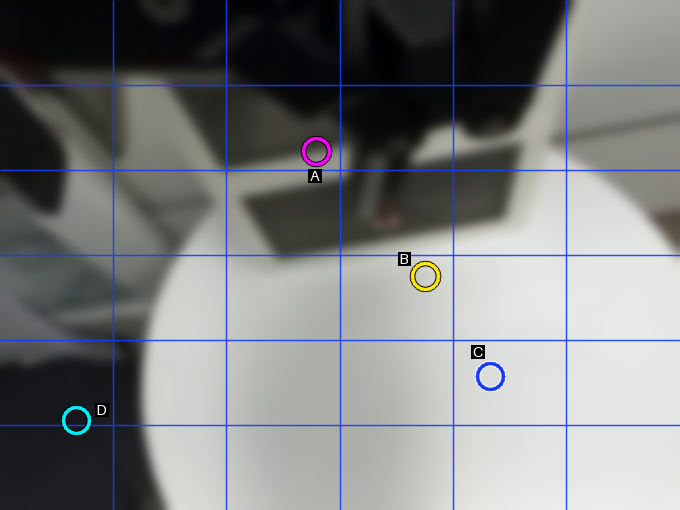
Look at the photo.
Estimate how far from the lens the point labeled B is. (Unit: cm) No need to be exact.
approximately 87 centimetres

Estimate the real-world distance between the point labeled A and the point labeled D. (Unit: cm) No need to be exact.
approximately 81 centimetres

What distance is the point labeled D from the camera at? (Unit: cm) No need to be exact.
approximately 106 centimetres

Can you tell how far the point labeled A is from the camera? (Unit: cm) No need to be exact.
approximately 67 centimetres

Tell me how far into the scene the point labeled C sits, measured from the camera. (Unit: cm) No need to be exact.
approximately 78 centimetres

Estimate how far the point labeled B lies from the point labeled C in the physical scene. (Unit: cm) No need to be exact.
approximately 19 centimetres

